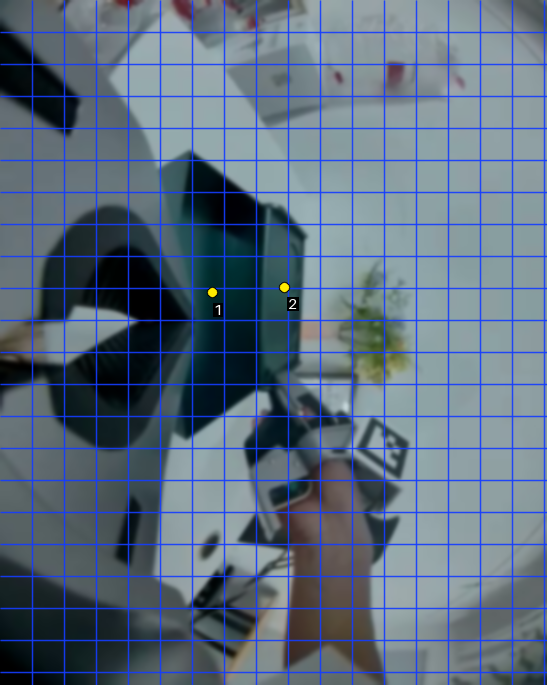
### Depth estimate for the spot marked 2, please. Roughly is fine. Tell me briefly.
Roughly 29 cm.

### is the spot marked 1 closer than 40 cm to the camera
Yes.

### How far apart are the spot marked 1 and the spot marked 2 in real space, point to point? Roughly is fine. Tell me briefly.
Best guess: 10 cm.

